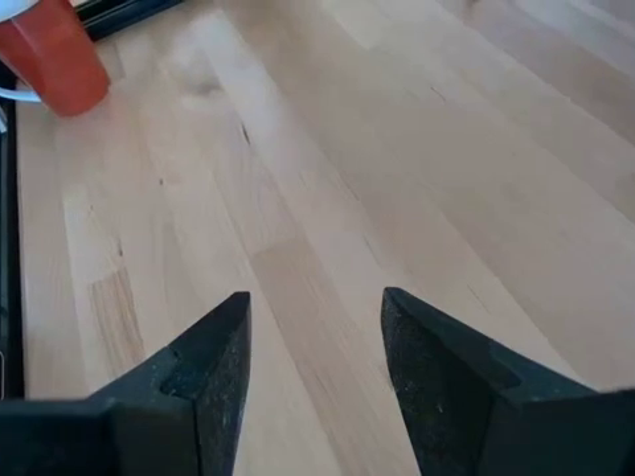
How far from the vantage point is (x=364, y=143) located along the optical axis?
37.1cm

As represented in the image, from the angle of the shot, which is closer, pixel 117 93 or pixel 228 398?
pixel 228 398

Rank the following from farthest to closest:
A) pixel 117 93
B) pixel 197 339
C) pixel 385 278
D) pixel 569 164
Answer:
pixel 117 93, pixel 569 164, pixel 385 278, pixel 197 339

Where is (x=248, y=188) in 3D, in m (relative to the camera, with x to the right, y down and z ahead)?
(-0.060, -0.042, 0.365)

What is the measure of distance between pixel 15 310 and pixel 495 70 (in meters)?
0.46

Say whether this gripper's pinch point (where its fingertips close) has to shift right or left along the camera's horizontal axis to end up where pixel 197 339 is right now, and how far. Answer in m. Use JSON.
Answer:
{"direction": "left", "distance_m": 0.022}

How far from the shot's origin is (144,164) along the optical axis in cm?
40.3

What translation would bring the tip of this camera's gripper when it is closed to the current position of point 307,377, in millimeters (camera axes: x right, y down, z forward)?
(-7, 69, 161)

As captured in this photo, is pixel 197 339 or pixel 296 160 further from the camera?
pixel 296 160

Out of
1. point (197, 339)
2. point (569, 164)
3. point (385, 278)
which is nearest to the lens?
point (197, 339)

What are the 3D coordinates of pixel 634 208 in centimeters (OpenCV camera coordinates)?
(20.8, -2.0, 30.2)

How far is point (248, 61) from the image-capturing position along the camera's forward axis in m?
0.46

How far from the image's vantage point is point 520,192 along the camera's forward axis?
321 millimetres

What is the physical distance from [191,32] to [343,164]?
0.30 m

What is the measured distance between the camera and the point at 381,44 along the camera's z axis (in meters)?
0.44

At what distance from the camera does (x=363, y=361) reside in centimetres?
27.1

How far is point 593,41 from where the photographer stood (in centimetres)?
39.3

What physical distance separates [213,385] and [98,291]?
313 mm

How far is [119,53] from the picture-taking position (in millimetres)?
520

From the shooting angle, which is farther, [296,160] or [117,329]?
[296,160]

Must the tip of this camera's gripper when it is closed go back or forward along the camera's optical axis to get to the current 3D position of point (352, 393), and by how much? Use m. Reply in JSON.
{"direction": "forward", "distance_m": 0.152}

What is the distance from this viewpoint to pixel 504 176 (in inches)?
13.03

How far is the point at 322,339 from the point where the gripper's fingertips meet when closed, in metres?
0.18

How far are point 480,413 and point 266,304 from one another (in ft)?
0.80

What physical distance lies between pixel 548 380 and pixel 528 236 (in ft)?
0.85

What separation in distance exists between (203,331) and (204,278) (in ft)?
0.83

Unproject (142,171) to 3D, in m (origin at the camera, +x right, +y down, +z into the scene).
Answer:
(-0.169, -0.064, 0.399)
